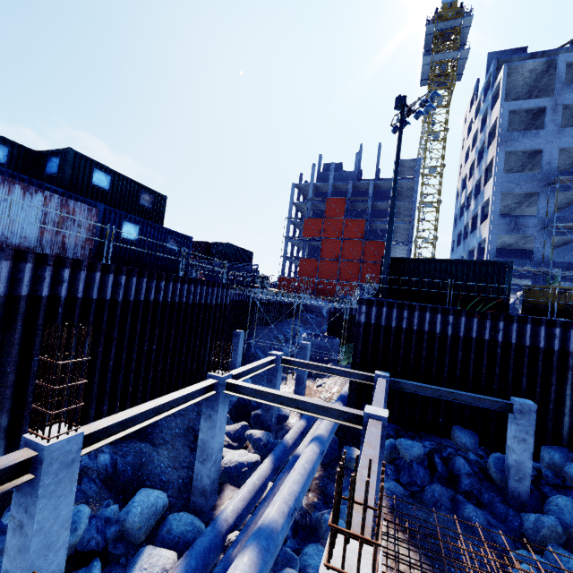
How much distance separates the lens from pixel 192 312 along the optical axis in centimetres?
1480

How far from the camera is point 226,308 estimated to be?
695 inches

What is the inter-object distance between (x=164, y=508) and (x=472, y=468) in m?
11.5

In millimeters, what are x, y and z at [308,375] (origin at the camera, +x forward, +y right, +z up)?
(24391, 1867, -7584)

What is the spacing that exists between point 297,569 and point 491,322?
12.1 m

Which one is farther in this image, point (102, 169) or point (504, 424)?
point (102, 169)

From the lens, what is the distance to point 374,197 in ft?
192

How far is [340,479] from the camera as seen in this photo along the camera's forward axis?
3139mm

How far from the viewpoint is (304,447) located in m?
11.5

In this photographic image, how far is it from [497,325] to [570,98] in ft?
90.0

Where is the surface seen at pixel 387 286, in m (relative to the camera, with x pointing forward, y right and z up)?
(15.50, 5.45, -0.02)

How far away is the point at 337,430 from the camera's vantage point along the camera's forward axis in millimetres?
14781

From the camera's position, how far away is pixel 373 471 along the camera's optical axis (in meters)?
5.13

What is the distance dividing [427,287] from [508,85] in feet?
97.9

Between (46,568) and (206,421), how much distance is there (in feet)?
15.6

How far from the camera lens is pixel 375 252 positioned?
5169 cm

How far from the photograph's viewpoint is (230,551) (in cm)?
652

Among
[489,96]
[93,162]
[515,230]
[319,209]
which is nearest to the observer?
[93,162]

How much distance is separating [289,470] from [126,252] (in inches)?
459

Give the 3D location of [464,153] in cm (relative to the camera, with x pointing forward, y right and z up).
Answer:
(4303, 2669, 1997)

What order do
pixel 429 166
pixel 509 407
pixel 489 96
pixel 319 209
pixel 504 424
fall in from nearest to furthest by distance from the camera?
pixel 509 407 < pixel 504 424 < pixel 489 96 < pixel 429 166 < pixel 319 209

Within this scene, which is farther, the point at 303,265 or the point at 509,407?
the point at 303,265
